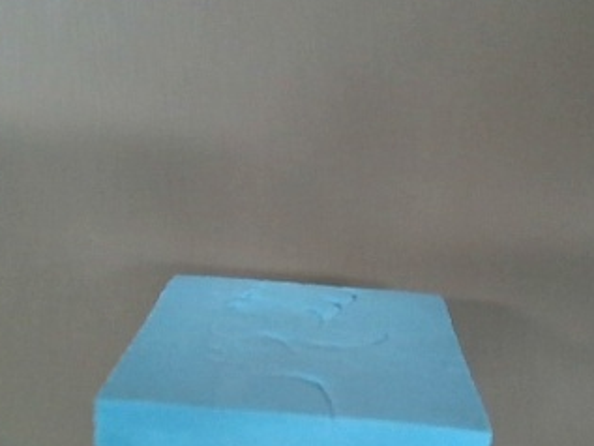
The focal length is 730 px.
From the camera, how far is the point at (525, 180)? Roughly is fine. About 18 centimetres.
Say the depth of the point at (64, 135). Roughly is fine. About 19 centimetres.
Could you estimate how far the point at (549, 340) is from the camera? Roughly is fine. About 19 centimetres.
